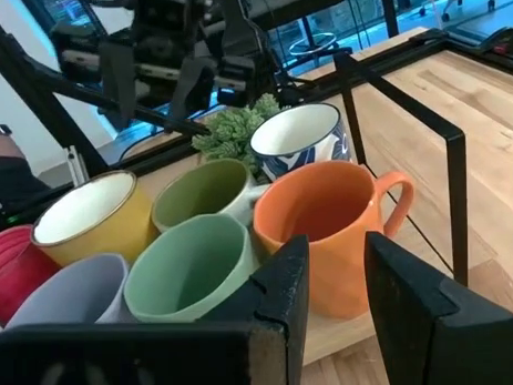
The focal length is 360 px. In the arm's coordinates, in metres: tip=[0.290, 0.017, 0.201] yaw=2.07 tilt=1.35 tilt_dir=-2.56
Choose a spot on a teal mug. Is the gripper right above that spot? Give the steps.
Teal mug: pixel (197, 263)
Going straight down, the gripper lands: below the image
Error right in the image: about -0.134 m
Error up in the image: about 0.120 m
Image right, in the arm's axes = (cos(yaw), sin(yaw)) = (cos(2.07), sin(2.07)) = (-0.479, 0.878)
Image up, in the arm's axes = (-sin(yaw), cos(yaw)) = (-0.878, -0.479)
Move = error right * image right + error up * image up = -0.134 * (-0.479, 0.878) + 0.120 * (-0.878, -0.479) = (-0.041, -0.175) m
Target = tip + move = (0.290, 0.017) + (-0.041, -0.175) = (0.249, -0.158) m
Distance to move = sqrt((-0.041)^2 + (-0.175)^2) = 0.180 m
Lined up (within 0.02 m)? 0.180 >= 0.02, so no
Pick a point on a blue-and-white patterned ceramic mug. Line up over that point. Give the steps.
Blue-and-white patterned ceramic mug: pixel (290, 137)
Going straight down, the gripper lands: below the image
Error right in the image: about -0.048 m
Error up in the image: about 0.223 m
Image right, in the arm's axes = (cos(yaw), sin(yaw)) = (cos(2.07), sin(2.07)) = (-0.479, 0.878)
Image up, in the arm's axes = (-sin(yaw), cos(yaw)) = (-0.878, -0.479)
Move = error right * image right + error up * image up = -0.048 * (-0.479, 0.878) + 0.223 * (-0.878, -0.479) = (-0.173, -0.149) m
Target = tip + move = (0.290, 0.017) + (-0.173, -0.149) = (0.117, -0.132) m
Distance to move = sqrt((-0.173)^2 + (-0.149)^2) = 0.228 m
Lined up to begin with (within 0.02 m)? 0.228 >= 0.02, so no
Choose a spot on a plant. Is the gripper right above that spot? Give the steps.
Plant: pixel (234, 123)
Going straight down, the gripper lands: below the image
Error right in the image: about -0.121 m
Error up in the image: about 0.304 m
Image right, in the arm's axes = (cos(yaw), sin(yaw)) = (cos(2.07), sin(2.07)) = (-0.479, 0.878)
Image up, in the arm's axes = (-sin(yaw), cos(yaw)) = (-0.878, -0.479)
Move = error right * image right + error up * image up = -0.121 * (-0.479, 0.878) + 0.304 * (-0.878, -0.479) = (-0.209, -0.252) m
Target = tip + move = (0.290, 0.017) + (-0.209, -0.252) = (0.081, -0.235) m
Distance to move = sqrt((-0.209)^2 + (-0.252)^2) = 0.327 m
Lined up (within 0.02 m)? 0.327 >= 0.02, so no
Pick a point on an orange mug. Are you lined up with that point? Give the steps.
Orange mug: pixel (320, 202)
Going straight down, the gripper lands: below the image
Error right in the image: about -0.030 m
Error up in the image: about 0.151 m
Image right, in the arm's axes = (cos(yaw), sin(yaw)) = (cos(2.07), sin(2.07)) = (-0.479, 0.878)
Image up, in the arm's axes = (-sin(yaw), cos(yaw)) = (-0.878, -0.479)
Move = error right * image right + error up * image up = -0.030 * (-0.479, 0.878) + 0.151 * (-0.878, -0.479) = (-0.118, -0.099) m
Target = tip + move = (0.290, 0.017) + (-0.118, -0.099) = (0.172, -0.082) m
Distance to move = sqrt((-0.118)^2 + (-0.099)^2) = 0.154 m
Lined up (within 0.02 m)? 0.154 >= 0.02, so no
